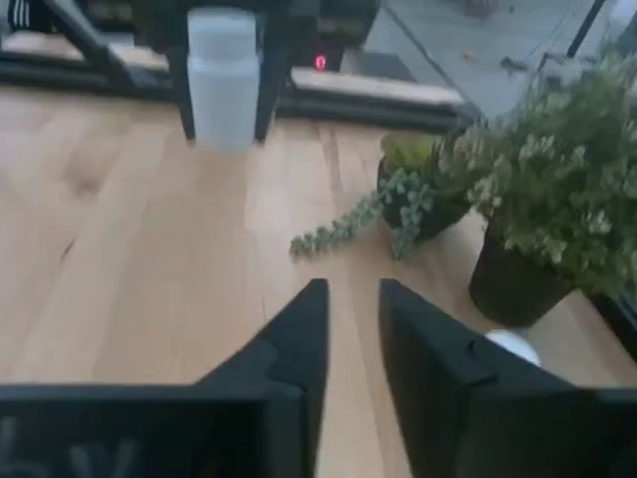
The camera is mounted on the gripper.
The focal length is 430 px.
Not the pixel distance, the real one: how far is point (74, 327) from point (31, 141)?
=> The 3D distance between point (74, 327) and point (31, 141) comes to 27 centimetres.
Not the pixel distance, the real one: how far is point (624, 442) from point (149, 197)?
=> The 3D distance between point (624, 442) and point (149, 197) comes to 44 centimetres.
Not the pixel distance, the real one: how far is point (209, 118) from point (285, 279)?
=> The 3D distance between point (209, 118) and point (285, 279) comes to 17 centimetres.
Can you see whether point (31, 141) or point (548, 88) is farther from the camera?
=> From the camera's viewpoint, the farther of point (31, 141) and point (548, 88) is point (31, 141).
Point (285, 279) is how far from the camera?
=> From the viewpoint of this photo, point (285, 279) is 37 centimetres away.
